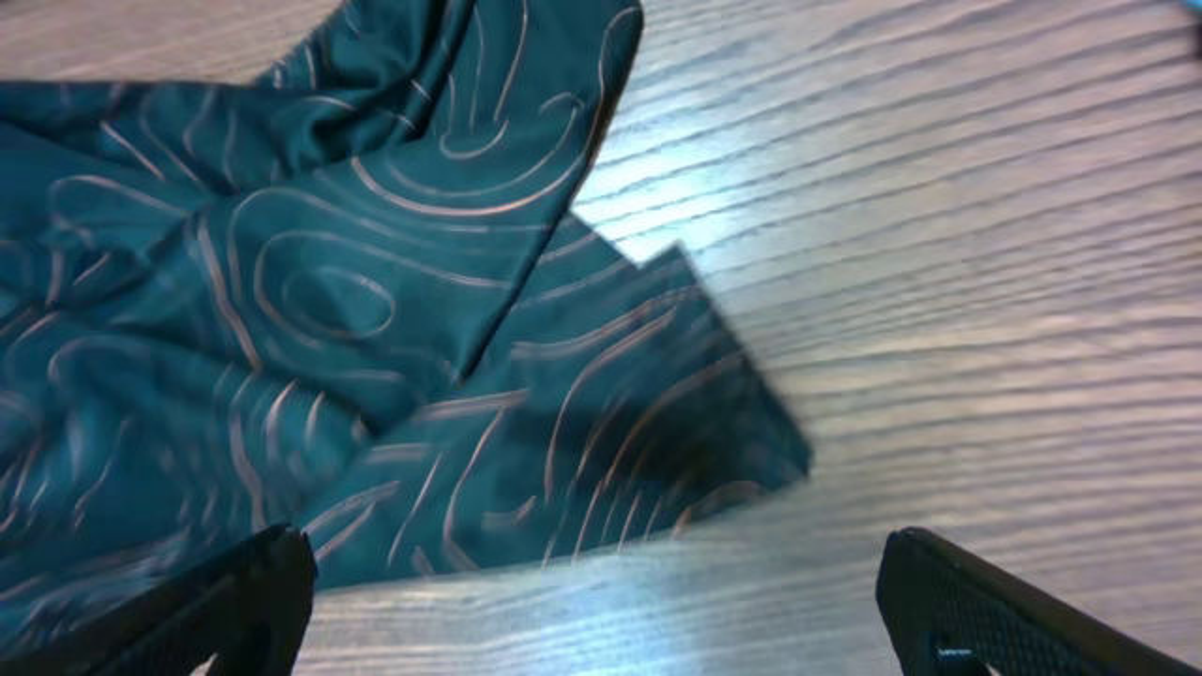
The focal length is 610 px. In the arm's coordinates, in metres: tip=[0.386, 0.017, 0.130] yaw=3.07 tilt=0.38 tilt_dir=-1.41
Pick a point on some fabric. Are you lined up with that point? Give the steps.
Fabric: pixel (331, 338)
Where the gripper would land: (632, 405)
Error right in the image: about -0.121 m
Error up in the image: about 0.024 m
Image right, in the arm's axes = (cos(yaw), sin(yaw)) = (cos(3.07), sin(3.07)) = (-0.997, 0.072)
Image up, in the arm's axes = (-sin(yaw), cos(yaw)) = (-0.072, -0.997)
Move = error right * image right + error up * image up = -0.121 * (-0.997, 0.072) + 0.024 * (-0.072, -0.997) = (0.119, -0.033) m
Target = tip + move = (0.386, 0.017) + (0.119, -0.033) = (0.505, -0.016) m
Distance to move = sqrt(0.119^2 + (-0.033)^2) = 0.123 m
Lined up (within 0.02 m)? 0.123 >= 0.02, so no
